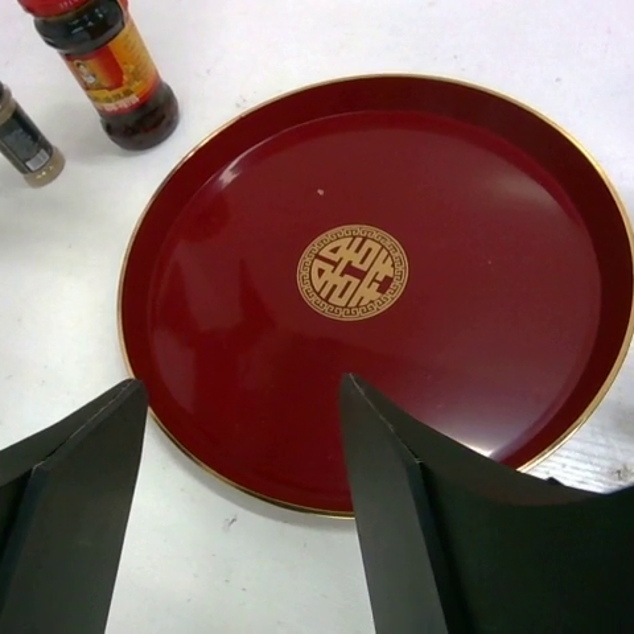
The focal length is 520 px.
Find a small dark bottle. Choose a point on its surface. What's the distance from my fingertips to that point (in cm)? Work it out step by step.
Where the fingertips would meet: pixel (241, 389), depth ≈ 14.9 cm
Small dark bottle: pixel (93, 33), depth ≈ 34.4 cm
Forward = object depth - fingertip depth = 34.4 - 14.9 = 19.5 cm
Right of the fingertips ≈ -10.6 cm
Down from the fingertips ≈ -21.2 cm
Total distance = √(forward² + right² + down²) = √(19.5² + (-10.6)² + (-21.2)²) = 30.7 cm
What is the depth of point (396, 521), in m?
0.088
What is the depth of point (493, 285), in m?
0.305
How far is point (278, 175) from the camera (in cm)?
38.3
